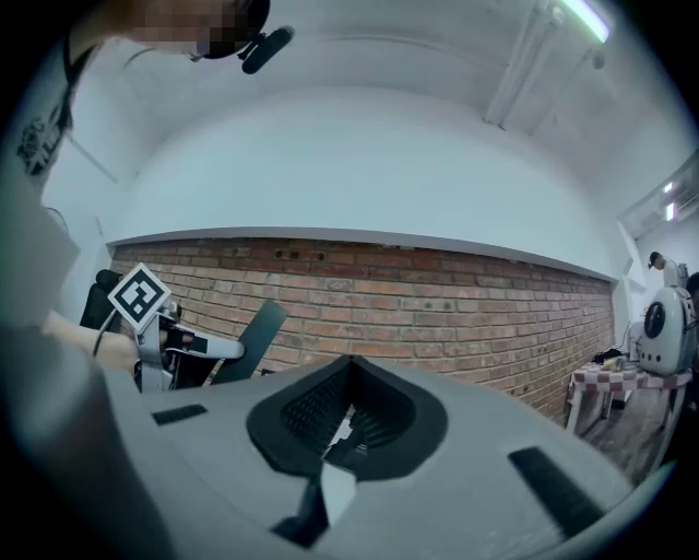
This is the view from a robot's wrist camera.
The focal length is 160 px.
1. If I'm looking through this camera, how far away is the spot @ (249, 340)?
about 8.8 in
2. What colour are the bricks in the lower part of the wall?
Reddish-brown
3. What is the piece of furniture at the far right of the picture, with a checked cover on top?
It is a table with a checked tablecloth.
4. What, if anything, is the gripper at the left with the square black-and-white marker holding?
Nothing that can be clearly seen
5. What's the as-the-crow-flies distance from the spot @ (249, 340) to the spot at pixel (437, 150)?
about 43.2 in
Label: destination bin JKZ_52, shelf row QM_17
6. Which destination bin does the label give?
The label gives destination bin JKZ_52.
